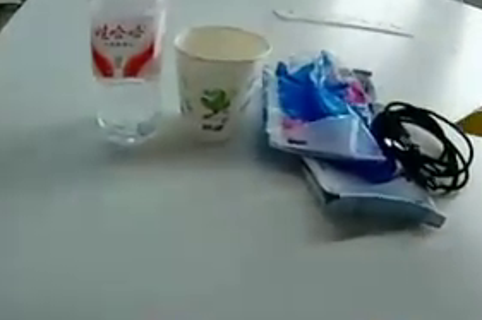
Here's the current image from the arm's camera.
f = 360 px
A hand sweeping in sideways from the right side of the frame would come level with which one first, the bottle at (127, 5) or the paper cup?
The paper cup
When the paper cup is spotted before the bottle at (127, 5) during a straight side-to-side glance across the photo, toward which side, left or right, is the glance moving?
Left
